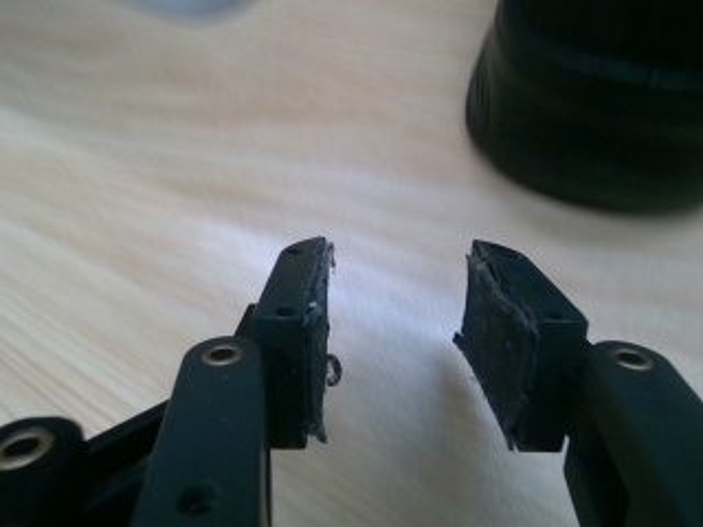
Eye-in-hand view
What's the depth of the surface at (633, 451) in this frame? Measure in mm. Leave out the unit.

53

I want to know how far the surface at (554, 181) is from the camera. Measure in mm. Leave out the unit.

137

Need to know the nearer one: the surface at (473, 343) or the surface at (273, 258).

surface at (473, 343)

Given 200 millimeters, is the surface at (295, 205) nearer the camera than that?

Yes

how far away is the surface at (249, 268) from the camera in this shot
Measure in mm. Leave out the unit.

137

